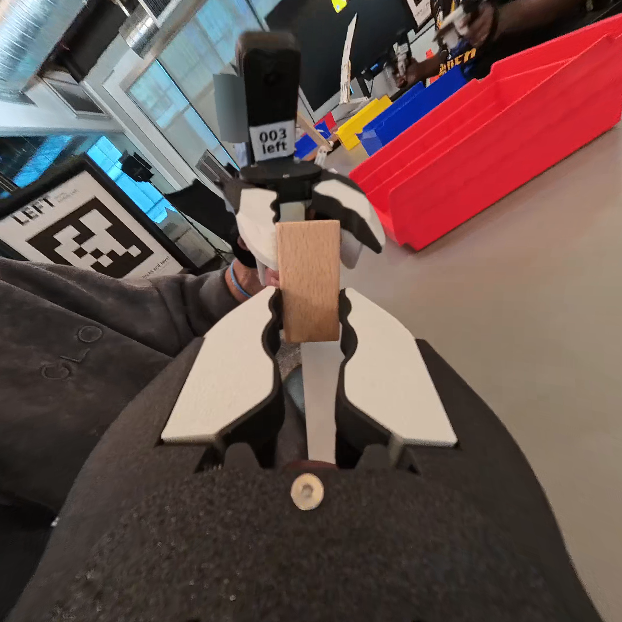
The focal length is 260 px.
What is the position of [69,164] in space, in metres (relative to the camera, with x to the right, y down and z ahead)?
(-0.476, -0.289, 0.515)

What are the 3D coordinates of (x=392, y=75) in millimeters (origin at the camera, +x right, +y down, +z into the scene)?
(926, -2664, 2953)

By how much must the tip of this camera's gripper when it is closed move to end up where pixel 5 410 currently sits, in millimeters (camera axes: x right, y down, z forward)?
(-258, 95, 78)

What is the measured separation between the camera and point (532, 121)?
28.9 cm

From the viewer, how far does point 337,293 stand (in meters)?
0.128

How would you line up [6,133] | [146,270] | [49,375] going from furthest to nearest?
1. [6,133]
2. [146,270]
3. [49,375]

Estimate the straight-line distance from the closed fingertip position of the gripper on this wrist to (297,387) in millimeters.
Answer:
315

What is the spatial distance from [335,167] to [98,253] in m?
1.089

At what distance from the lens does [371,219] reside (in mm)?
170

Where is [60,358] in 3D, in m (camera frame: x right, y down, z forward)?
(-0.259, 0.049, 0.270)

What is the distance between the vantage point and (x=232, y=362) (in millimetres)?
83

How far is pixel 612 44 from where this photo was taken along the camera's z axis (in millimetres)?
259

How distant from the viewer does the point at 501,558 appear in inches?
1.64

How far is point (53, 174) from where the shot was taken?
50.3 centimetres

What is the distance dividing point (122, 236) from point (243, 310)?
2.079 ft

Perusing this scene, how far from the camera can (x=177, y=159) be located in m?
4.528

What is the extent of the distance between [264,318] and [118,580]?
74 millimetres

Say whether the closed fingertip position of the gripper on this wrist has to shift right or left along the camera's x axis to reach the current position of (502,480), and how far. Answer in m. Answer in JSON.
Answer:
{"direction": "right", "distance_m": 0.041}

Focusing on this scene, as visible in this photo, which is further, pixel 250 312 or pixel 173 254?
pixel 173 254

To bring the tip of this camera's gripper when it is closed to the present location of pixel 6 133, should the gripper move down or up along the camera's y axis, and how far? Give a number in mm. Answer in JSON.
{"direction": "up", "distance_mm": 1695}

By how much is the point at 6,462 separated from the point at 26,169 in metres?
4.980

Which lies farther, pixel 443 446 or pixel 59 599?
pixel 443 446

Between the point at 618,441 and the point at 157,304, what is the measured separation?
1.553ft

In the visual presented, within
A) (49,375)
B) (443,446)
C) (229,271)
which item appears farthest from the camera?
(229,271)

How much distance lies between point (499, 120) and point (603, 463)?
32.4 cm

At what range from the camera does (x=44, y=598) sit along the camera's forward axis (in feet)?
0.132

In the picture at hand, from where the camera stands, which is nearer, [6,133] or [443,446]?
[443,446]
